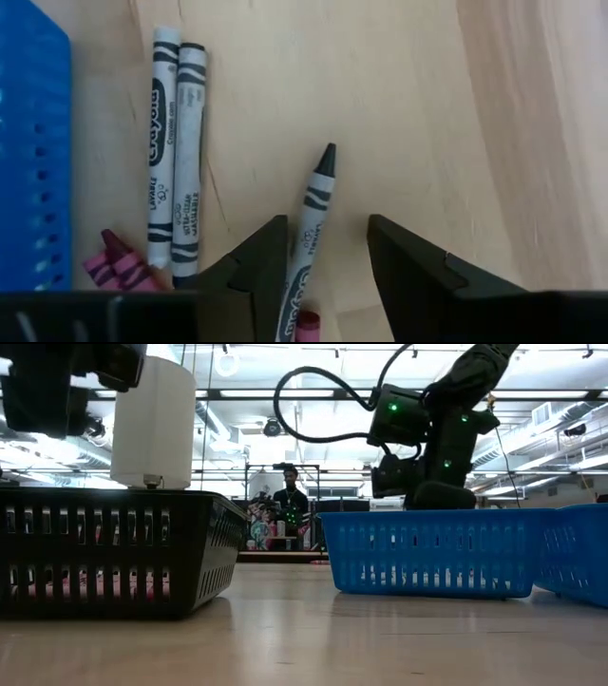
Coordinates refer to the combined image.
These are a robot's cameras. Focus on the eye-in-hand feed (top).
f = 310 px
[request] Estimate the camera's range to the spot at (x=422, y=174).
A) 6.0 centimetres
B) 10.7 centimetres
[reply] B)
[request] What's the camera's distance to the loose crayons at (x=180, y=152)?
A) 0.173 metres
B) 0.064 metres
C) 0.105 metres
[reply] C)
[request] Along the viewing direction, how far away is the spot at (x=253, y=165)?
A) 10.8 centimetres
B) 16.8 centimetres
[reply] A)
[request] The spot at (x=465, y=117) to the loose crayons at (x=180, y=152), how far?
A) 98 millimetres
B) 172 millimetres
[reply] A)
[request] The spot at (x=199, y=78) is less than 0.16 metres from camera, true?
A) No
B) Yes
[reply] B)
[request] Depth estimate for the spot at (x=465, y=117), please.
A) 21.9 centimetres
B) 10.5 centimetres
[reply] B)
